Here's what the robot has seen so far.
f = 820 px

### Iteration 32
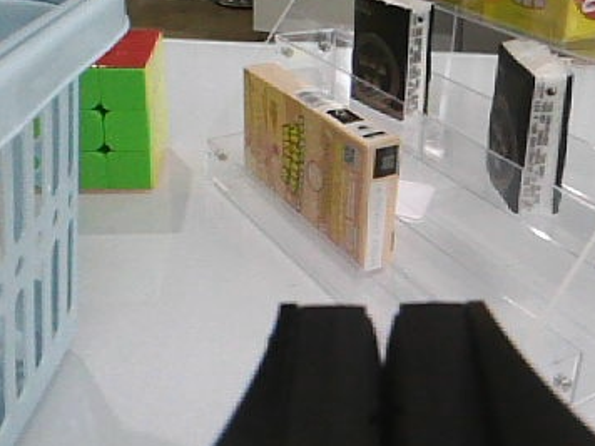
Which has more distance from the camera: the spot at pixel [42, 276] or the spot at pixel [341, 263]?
spot at pixel [341, 263]
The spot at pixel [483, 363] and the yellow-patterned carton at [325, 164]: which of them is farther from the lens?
yellow-patterned carton at [325, 164]

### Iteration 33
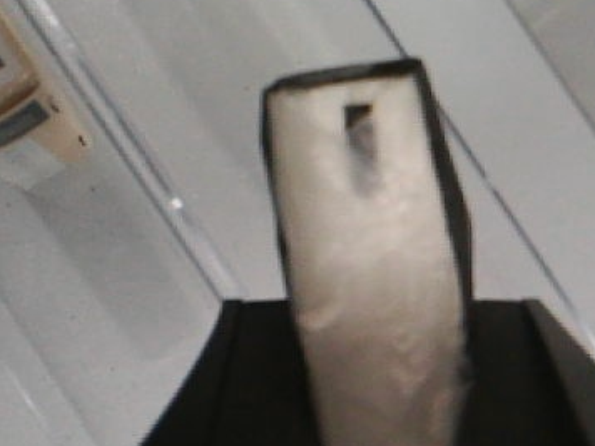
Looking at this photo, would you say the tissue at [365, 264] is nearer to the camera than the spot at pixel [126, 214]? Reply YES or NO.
YES
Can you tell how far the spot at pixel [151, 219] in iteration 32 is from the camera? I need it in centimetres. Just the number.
55.0
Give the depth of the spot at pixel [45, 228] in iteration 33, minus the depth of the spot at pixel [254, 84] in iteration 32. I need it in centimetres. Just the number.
-30.5
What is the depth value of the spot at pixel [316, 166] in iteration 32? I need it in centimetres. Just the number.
49.9
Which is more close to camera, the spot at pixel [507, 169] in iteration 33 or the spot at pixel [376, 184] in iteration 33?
spot at pixel [376, 184] in iteration 33
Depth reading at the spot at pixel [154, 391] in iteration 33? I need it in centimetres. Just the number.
24.9
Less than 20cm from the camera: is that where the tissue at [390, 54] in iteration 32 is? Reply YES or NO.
NO
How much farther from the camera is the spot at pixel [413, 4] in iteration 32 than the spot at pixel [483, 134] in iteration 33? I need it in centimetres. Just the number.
21.1
